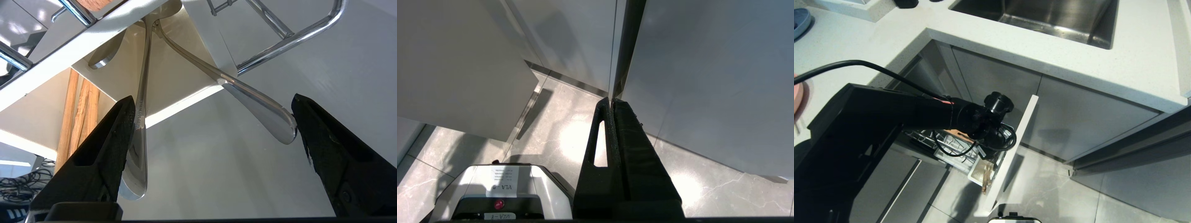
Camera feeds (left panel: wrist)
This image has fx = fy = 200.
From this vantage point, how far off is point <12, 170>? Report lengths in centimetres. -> 64.3
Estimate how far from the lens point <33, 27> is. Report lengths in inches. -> 23.0
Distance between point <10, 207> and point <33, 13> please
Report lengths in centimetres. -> 112.1
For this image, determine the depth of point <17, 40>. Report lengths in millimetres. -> 602
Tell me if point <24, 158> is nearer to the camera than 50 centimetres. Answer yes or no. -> No.
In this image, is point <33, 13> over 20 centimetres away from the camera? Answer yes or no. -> Yes.
